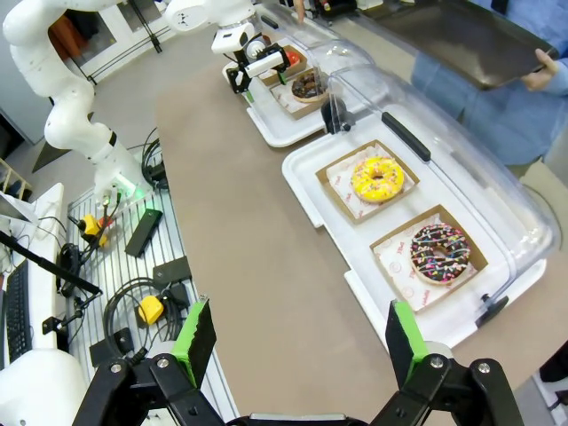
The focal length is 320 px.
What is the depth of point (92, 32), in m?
3.113
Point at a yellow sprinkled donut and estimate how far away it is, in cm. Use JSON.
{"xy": [377, 179], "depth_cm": 54.1}
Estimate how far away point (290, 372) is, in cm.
44.8
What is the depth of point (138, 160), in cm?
103.3
